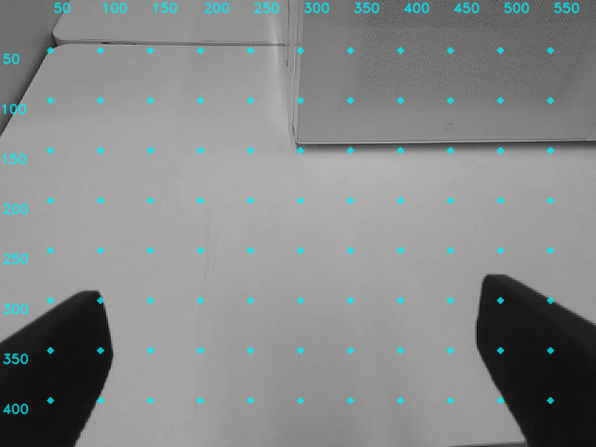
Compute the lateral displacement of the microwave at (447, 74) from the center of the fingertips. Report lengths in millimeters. 164 mm right
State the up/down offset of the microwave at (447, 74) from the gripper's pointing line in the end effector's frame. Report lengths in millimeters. 26 mm up
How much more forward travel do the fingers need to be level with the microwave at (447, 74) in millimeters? 397 mm
